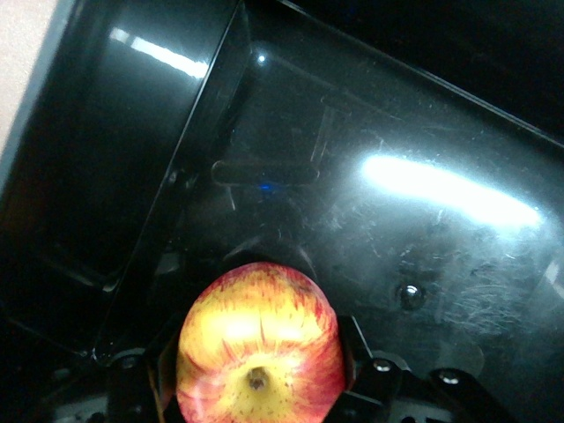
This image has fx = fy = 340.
range the glossy box floor at pixel column 423, row 248 to the spot at column 404, row 356: 6.3 centimeters
estimated depth of the glossy box floor at pixel column 423, row 248: 18.7 centimeters
the spot at column 82, row 156 vs the spot at column 471, row 314 farther: The spot at column 471, row 314
the spot at column 475, row 209 depth from viewpoint: 18.5 centimeters
depth to the spot at column 543, row 68: 13.6 centimeters
distance camera to the spot at column 441, row 290: 19.0 centimeters
depth at the spot at column 404, row 356: 19.3 centimeters
